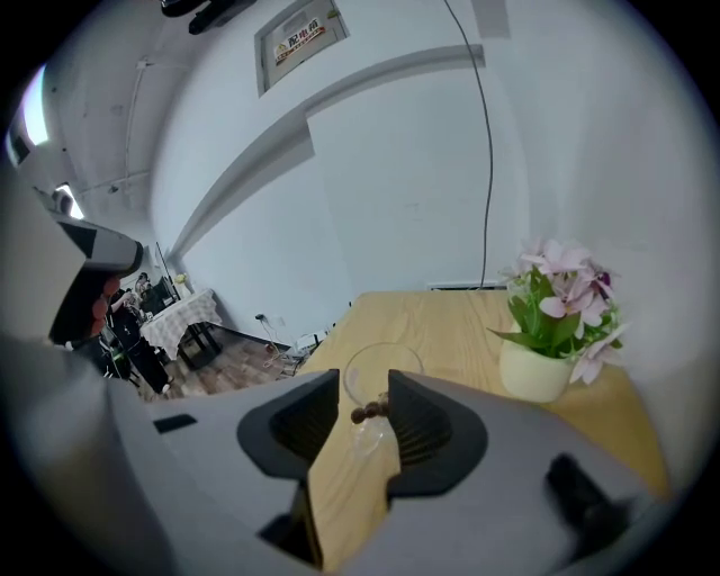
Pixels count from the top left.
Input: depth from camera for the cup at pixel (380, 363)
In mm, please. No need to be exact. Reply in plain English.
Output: Estimated at 290 millimeters.
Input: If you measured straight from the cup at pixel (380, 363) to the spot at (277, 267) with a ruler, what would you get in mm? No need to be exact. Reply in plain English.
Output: About 1000 millimeters apart.
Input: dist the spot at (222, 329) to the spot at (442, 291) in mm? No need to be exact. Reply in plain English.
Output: Roughly 3095 millimeters.
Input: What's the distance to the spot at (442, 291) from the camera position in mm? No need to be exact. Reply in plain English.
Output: It's about 464 millimeters away.
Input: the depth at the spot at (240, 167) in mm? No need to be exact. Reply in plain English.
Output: 732 millimeters.
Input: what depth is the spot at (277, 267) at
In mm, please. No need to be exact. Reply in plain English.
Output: The camera is 1051 millimeters from the spot at (277, 267).
